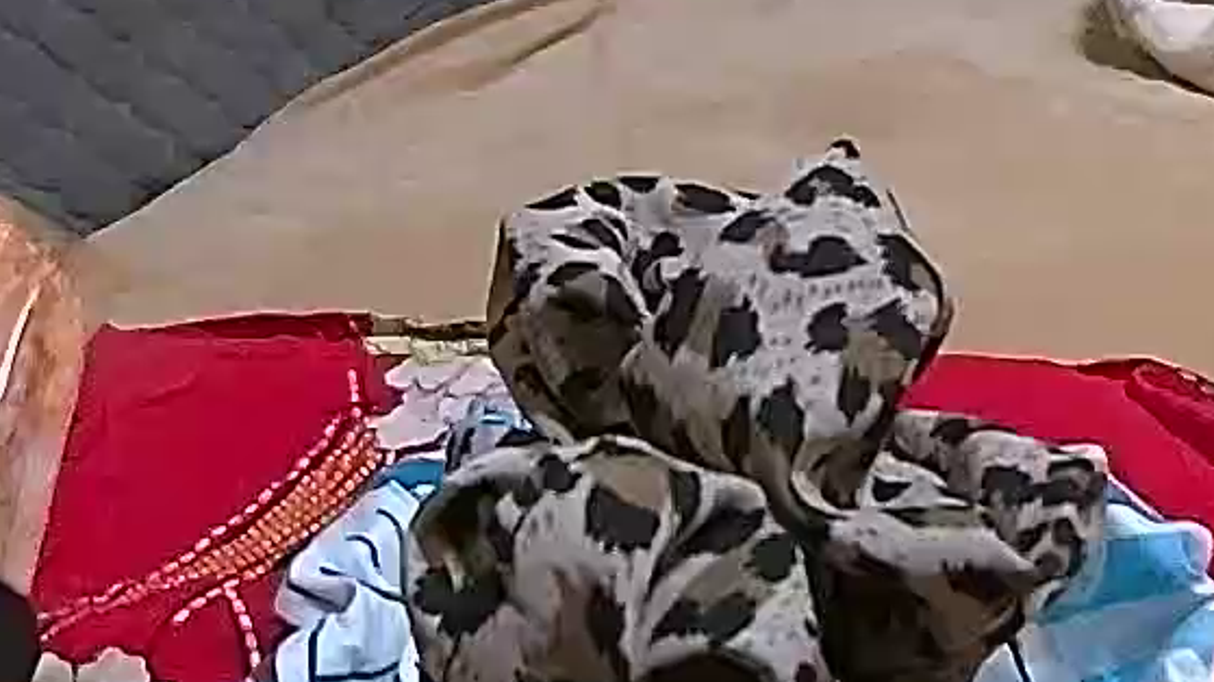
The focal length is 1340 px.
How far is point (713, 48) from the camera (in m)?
1.139
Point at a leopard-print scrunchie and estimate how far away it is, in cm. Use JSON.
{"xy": [737, 567], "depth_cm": 8.6}
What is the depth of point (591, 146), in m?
0.939
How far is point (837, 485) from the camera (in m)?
0.095
